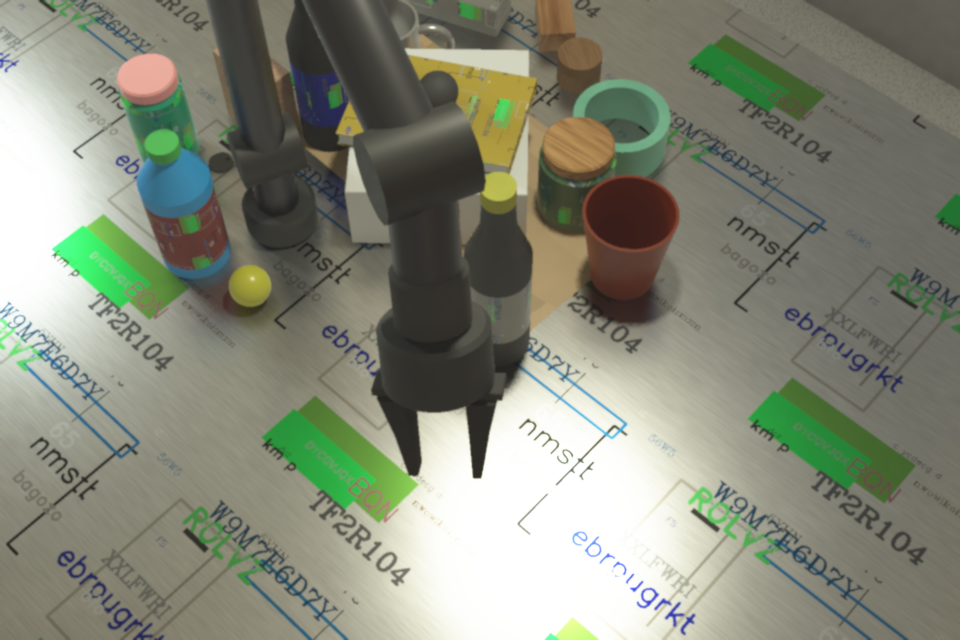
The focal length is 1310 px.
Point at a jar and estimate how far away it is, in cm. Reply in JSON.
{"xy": [156, 101], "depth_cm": 127.5}
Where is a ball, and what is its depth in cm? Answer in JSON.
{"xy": [249, 285], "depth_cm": 124.1}
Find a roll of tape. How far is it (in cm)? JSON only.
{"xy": [636, 110], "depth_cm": 137.9}
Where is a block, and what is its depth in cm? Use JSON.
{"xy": [554, 23], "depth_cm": 143.9}
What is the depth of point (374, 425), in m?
1.200
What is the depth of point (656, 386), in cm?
121.9
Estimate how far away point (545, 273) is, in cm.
128.9
